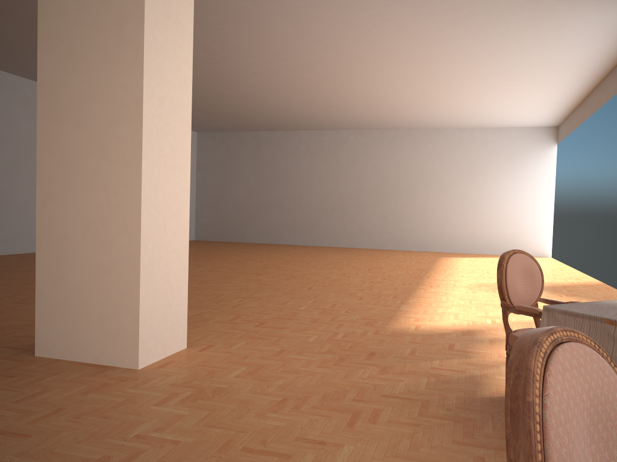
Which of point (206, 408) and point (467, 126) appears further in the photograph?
point (467, 126)

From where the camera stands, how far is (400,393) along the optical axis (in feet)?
11.1

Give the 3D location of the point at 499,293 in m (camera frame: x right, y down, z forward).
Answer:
(1.20, 0.35, 3.35)

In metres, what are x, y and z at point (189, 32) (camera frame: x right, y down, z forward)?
(-0.93, -1.61, 4.17)

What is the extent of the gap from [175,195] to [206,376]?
1384 millimetres

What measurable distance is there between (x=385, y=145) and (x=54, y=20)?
14.7m

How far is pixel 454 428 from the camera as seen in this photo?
286 centimetres

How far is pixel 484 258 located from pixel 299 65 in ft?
26.7

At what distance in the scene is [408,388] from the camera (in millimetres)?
3481

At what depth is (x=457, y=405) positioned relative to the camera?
3.21 metres

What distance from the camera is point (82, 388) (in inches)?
130

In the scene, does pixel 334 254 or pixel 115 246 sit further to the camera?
pixel 334 254

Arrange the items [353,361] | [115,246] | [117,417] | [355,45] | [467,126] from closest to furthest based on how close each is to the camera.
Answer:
[117,417], [115,246], [353,361], [355,45], [467,126]

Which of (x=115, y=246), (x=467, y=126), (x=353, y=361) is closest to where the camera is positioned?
(x=115, y=246)

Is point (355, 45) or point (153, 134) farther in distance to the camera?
point (355, 45)

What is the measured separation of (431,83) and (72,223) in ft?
30.7

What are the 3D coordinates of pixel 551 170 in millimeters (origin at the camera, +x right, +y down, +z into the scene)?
(7420, -2047, 16306)

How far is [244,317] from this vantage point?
5.67 meters

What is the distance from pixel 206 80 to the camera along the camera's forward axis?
11815mm

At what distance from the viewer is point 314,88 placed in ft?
40.3

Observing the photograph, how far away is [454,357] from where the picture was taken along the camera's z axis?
14.1 ft

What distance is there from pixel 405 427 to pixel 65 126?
120 inches

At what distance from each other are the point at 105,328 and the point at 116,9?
87.3 inches
